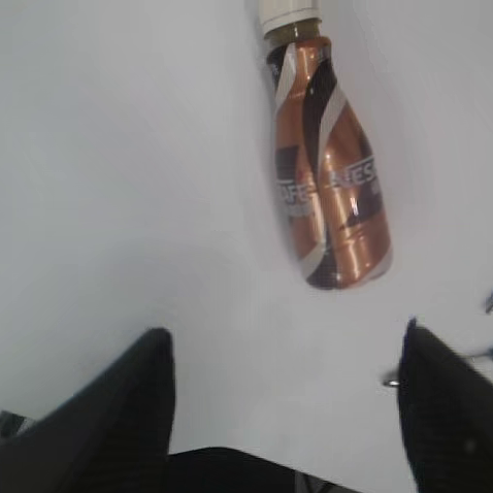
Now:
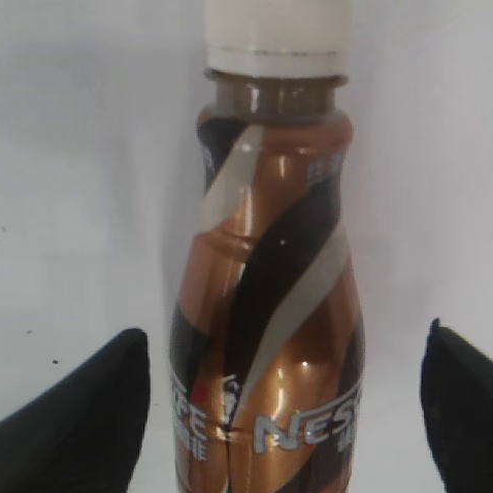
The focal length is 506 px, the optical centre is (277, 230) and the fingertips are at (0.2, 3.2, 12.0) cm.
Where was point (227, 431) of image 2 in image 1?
[316, 190]
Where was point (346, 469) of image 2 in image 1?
[382, 209]
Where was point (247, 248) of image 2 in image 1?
[302, 94]
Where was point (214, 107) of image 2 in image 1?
[271, 48]
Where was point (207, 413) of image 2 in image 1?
[305, 184]
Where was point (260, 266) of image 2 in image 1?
[309, 101]
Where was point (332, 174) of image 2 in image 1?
[328, 58]
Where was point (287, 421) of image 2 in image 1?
[342, 172]
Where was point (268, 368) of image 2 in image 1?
[326, 148]
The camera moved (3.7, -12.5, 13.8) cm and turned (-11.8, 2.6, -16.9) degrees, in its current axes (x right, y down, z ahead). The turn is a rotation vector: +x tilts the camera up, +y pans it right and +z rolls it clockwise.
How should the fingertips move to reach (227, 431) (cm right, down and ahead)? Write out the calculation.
Match in image 1: (316, 190)
Lens distortion: small
Without the rotation = (316, 190) rotated by (11.8, -2.6, 16.9) degrees = (320, 94)
Disparity in y = 94 - 431 = -337 px
Pixels from centre = 94 - 230 = -136 px
Depth = (focal length * move down - pixels from centre * move ahead) / disparity = (506 * (-12.5) - (-136) * 13.8) / (-337) = (-6325 - (-1876.8)) / (-337) = -4448.2 / (-337) = 13.2 cm
Right of the camera = (x - centre x) * depth / focal length = (227 - 277) * 13.2 / 506 = -1.3 cm
Down from the camera = (y - centre y) * depth / focal length = (431 - 230) * 13.2 / 506 = 5.2 cm
Offset = (right, down, depth) - fingertips = (-1.3, 5.2, 13.2) - (0.2, 3.2, 12.0) = (-1.5, 2.0, 1.2) cm
Would the fingertips close on that exact spot? no
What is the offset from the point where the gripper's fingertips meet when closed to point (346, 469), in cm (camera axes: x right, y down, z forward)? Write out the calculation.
Match in image 1: (382, 209)
Lens distortion: small
Without the rotation = (382, 209) rotated by (11.8, -2.6, 16.9) degrees = (378, 133)
Disparity in y = 133 - 469 = -336 px
Pixels from centre = 133 - 230 = -97 px
Depth = (focal length * move down - pixels from centre * move ahead) / disparity = (506 * (-12.5) - (-97) * 13.8) / (-336) = (-6325 - (-1338.6)) / (-336) = -4986.4 / (-336) = 14.8 cm
Right of the camera = (x - centre x) * depth / focal length = (346 - 277) * 14.8 / 506 = 2.0 cm
Down from the camera = (y - centre y) * depth / focal length = (469 - 230) * 14.8 / 506 = 7.0 cm
Offset = (right, down, depth) - fingertips = (2.0, 7.0, 14.8) - (0.2, 3.2, 12.0) = (1.8, 3.8, 2.8) cm
Would the fingertips close on that exact spot? no
